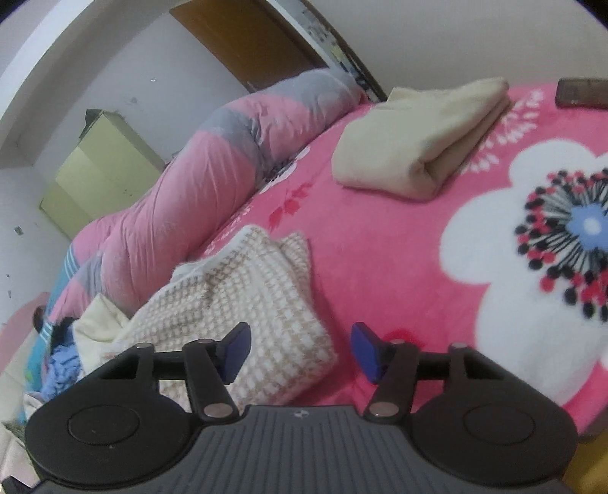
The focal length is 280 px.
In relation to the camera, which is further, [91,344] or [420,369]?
[91,344]

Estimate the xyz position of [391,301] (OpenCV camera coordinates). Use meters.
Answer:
(0.071, 0.032, 0.216)

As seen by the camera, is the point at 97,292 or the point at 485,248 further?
the point at 97,292

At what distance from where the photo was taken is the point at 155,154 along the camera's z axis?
2.139 meters

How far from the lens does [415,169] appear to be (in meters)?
0.249

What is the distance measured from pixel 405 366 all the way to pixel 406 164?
23.1 centimetres

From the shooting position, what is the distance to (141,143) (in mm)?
1998

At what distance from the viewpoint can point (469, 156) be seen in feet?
0.837

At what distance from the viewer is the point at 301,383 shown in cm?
18.9

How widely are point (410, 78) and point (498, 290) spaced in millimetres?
1691

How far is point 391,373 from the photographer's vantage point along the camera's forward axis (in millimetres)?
73

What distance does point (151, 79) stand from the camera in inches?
75.02

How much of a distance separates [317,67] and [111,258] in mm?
2428

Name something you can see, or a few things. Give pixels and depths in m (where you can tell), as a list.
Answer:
- folded beige cloth (418, 140): 0.251 m
- sweater (243, 304)

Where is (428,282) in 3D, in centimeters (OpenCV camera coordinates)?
(9.7, 1.6, 20.1)

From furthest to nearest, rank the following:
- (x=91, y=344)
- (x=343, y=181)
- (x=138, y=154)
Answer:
(x=138, y=154) > (x=91, y=344) > (x=343, y=181)

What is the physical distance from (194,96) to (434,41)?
197.7 cm

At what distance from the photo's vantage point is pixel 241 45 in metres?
1.805
